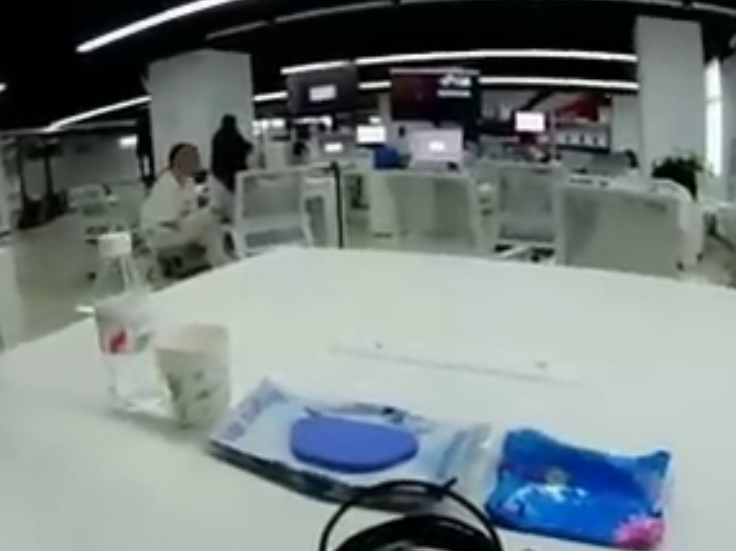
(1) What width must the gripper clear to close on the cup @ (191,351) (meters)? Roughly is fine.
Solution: 0.06 m
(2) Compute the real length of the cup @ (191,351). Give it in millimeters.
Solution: 101 mm
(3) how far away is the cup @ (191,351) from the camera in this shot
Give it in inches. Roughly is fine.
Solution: 18 in
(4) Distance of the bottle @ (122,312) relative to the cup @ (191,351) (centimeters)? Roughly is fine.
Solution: 9 cm
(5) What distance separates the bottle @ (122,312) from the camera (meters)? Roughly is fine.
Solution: 0.50 m
